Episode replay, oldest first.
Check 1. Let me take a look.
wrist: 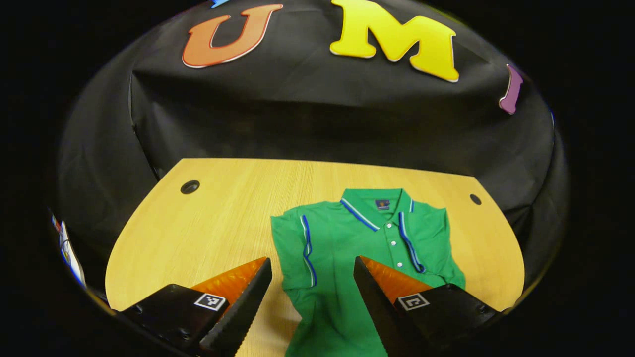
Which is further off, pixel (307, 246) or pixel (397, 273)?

Pixel (307, 246).

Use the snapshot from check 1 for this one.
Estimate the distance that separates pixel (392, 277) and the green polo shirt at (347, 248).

14.3 centimetres.

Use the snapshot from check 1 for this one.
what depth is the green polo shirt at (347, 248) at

22.6 centimetres.

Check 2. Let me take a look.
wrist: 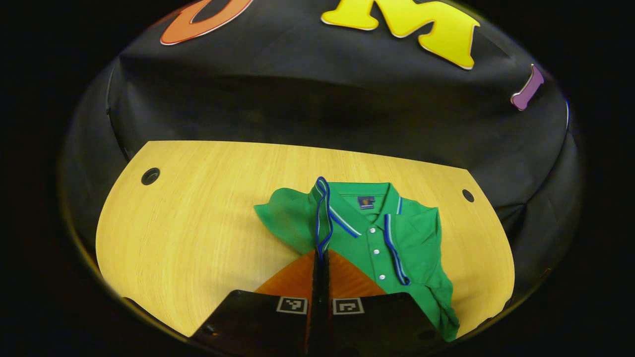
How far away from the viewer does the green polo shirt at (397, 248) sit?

17.8 centimetres.

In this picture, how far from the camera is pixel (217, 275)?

14.4 centimetres.

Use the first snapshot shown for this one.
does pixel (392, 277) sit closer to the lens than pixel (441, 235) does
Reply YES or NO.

YES.

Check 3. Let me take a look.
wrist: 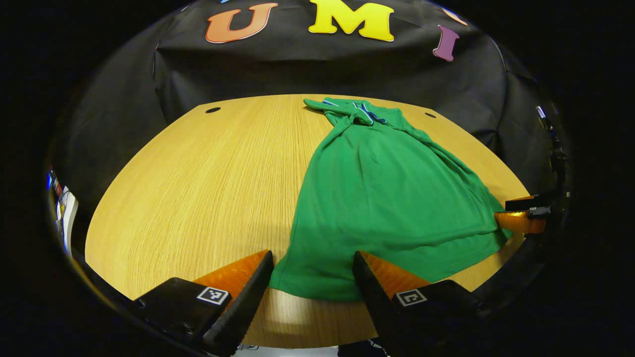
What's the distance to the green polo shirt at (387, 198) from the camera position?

17.2 centimetres.

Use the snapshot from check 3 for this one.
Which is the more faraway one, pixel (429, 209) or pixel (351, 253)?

Pixel (429, 209).

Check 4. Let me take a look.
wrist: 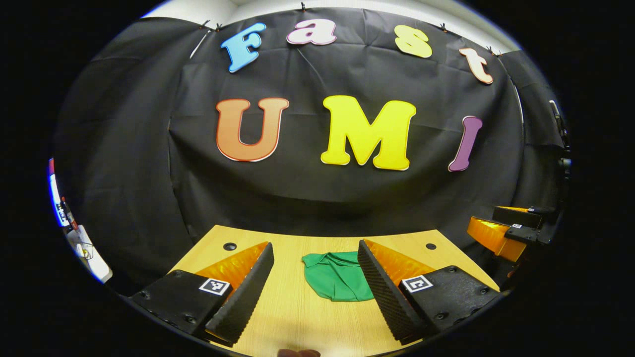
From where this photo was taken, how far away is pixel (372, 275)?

10.0 centimetres.

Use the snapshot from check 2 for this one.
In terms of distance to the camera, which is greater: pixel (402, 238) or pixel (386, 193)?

Pixel (386, 193).

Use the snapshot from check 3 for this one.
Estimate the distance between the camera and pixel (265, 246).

13.1 centimetres.

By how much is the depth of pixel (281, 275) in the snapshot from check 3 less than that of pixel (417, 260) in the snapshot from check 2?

6.0 centimetres.

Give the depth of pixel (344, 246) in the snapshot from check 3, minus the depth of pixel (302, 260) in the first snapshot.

-7.8 centimetres.

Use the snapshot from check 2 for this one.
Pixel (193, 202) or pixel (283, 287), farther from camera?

Pixel (193, 202).

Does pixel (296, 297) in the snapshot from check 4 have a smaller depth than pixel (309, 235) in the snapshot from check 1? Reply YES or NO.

NO.

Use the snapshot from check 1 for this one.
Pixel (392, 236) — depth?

23.9 centimetres.

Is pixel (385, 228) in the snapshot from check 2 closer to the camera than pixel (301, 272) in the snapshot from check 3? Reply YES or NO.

NO.

